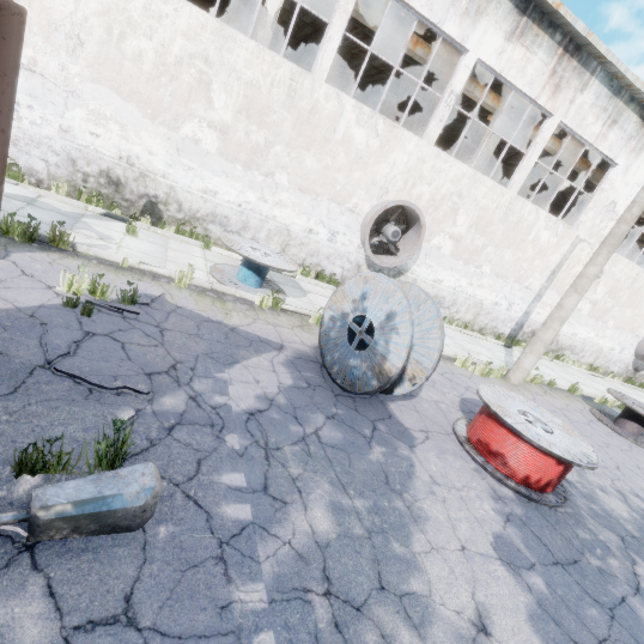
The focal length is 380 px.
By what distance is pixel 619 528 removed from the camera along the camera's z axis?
21.7ft

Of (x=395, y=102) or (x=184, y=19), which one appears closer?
(x=184, y=19)

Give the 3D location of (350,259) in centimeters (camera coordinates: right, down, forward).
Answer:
(94, -219, 1341)

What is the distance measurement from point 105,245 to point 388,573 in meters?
7.91

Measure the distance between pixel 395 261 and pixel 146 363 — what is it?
395 inches

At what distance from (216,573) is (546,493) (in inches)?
226

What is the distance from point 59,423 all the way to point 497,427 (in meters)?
6.26

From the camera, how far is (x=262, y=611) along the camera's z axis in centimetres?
290

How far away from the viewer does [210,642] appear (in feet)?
8.41

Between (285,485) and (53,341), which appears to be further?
(53,341)

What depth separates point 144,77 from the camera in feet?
30.4

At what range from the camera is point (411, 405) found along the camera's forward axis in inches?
292

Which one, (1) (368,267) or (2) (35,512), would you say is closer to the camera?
(2) (35,512)

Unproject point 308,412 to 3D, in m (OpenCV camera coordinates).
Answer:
(-0.22, 1.33, 5.64)

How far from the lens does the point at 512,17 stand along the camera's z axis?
1153 cm

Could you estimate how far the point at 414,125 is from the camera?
30.6 meters

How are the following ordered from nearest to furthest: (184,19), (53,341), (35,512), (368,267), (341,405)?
(35,512) < (53,341) < (341,405) < (184,19) < (368,267)

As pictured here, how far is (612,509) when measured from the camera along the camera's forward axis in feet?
23.4

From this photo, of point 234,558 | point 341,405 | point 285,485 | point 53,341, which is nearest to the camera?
point 234,558

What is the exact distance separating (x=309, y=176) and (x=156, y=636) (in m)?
11.3

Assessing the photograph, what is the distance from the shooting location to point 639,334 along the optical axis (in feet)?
68.5

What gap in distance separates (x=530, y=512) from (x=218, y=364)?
5.15 meters

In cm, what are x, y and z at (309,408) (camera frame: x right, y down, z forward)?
(-20, 130, 574)
